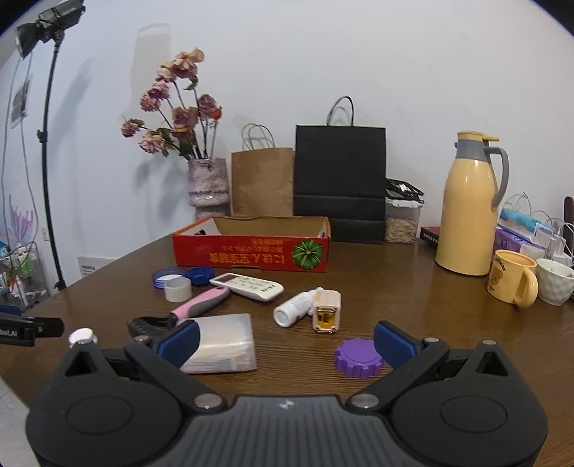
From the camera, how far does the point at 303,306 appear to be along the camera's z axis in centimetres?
34.5

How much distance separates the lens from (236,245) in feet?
1.669

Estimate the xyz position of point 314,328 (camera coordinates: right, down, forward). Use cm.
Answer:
(3.2, 8.5, 32.1)

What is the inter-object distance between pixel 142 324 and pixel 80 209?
115.8cm

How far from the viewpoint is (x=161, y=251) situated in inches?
25.43

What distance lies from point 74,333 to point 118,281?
22.2 cm

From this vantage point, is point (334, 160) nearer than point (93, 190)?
Yes

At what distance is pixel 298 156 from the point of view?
0.688 m

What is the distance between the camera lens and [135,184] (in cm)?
91.7

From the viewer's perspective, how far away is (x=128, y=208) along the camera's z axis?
0.958m

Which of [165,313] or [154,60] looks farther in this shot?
[154,60]

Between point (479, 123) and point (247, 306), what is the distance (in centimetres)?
90.0

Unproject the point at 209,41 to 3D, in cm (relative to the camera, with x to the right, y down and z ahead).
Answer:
(-28.4, -78.2, 68.4)

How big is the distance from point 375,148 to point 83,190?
1.272 m

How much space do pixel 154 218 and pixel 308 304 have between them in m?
0.846

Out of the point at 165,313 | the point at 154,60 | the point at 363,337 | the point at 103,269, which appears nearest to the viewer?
the point at 363,337

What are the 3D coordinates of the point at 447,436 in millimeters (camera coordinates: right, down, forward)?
(33, 36, 39)

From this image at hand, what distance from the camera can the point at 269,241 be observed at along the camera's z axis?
49.8cm

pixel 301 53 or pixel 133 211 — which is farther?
pixel 133 211

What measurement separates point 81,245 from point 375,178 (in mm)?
1381

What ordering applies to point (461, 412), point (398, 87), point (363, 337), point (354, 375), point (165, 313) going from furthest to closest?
point (398, 87), point (165, 313), point (363, 337), point (354, 375), point (461, 412)

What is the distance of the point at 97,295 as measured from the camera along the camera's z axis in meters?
0.398

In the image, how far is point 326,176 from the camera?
2.255ft
